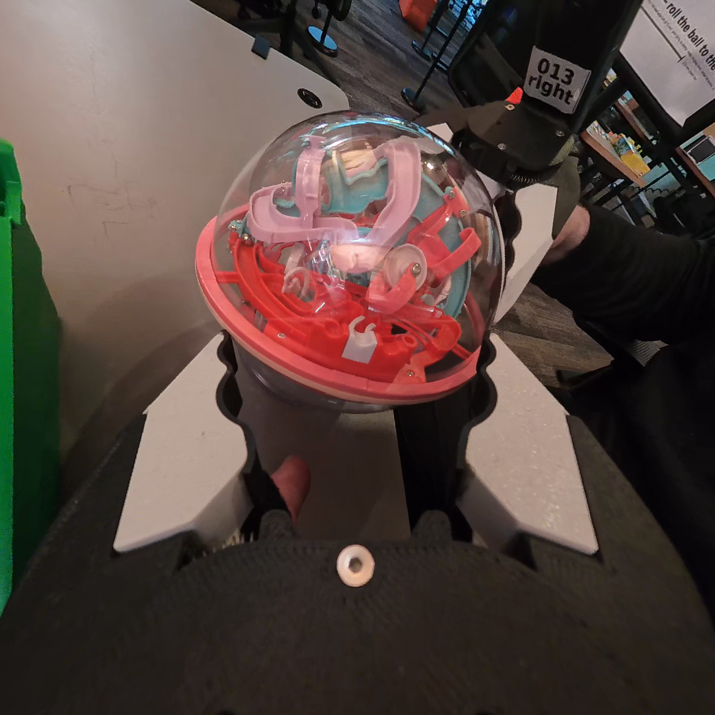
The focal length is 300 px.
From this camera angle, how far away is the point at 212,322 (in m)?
0.223

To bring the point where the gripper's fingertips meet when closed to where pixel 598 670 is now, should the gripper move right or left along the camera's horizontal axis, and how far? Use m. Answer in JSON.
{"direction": "right", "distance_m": 0.031}

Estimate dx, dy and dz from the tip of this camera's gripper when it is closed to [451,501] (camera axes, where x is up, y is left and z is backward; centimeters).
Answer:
(-13.9, -8.1, -10.7)

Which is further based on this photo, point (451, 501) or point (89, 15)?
point (89, 15)

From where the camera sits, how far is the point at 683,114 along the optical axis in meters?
0.401

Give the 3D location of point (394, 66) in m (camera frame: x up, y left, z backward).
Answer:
(2.540, -0.323, -2.619)

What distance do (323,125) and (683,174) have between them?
4.767 meters

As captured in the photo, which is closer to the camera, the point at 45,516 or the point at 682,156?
the point at 45,516

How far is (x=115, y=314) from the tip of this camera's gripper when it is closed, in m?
0.164

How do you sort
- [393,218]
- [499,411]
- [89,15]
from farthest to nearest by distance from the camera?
1. [89,15]
2. [393,218]
3. [499,411]

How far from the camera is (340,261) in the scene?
10.8 centimetres

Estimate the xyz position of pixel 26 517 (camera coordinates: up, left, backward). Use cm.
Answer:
(-4.9, 10.1, -9.1)

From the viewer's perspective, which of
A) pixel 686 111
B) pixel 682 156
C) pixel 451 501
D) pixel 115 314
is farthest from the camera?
pixel 682 156

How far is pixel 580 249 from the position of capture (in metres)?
0.309

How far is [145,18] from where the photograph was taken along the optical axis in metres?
0.319

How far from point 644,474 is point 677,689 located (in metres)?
0.301

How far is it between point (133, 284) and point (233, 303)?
5.83 inches

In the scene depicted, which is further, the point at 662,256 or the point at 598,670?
the point at 662,256

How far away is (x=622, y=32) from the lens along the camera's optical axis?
157 millimetres

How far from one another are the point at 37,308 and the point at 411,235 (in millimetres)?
160

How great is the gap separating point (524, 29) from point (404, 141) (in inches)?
102.40

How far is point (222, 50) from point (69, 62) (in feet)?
0.588

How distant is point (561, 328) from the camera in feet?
6.867

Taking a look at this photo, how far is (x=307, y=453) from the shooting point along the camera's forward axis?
21.8cm

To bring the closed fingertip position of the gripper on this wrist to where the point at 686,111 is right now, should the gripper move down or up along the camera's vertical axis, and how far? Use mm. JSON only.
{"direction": "up", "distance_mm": 311}

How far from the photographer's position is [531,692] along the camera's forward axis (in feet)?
0.123

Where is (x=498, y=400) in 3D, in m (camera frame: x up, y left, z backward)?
(-0.013, -0.041, -0.088)
